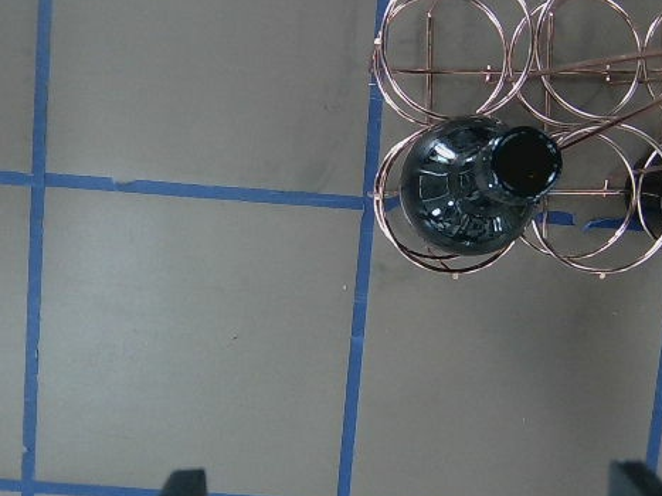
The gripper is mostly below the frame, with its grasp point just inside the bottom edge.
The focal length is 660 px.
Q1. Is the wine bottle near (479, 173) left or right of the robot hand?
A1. right

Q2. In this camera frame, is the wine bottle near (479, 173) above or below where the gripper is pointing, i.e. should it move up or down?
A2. up

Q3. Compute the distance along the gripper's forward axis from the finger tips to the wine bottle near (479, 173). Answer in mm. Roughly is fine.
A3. 95 mm

